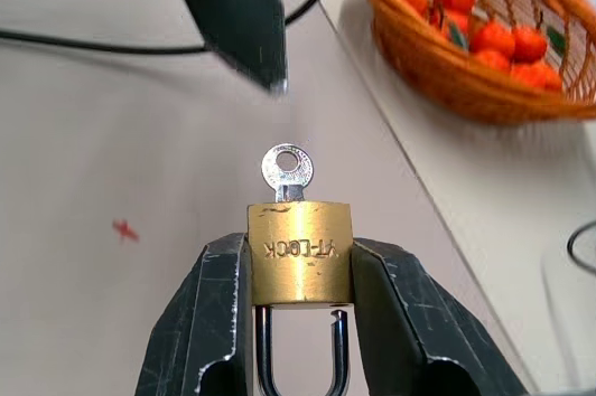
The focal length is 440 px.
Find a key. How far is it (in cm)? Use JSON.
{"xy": [287, 172], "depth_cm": 11.0}
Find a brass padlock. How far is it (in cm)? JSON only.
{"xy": [301, 260], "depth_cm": 9.4}
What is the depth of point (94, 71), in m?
0.275
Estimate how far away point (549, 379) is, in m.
0.274
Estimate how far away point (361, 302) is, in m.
0.092
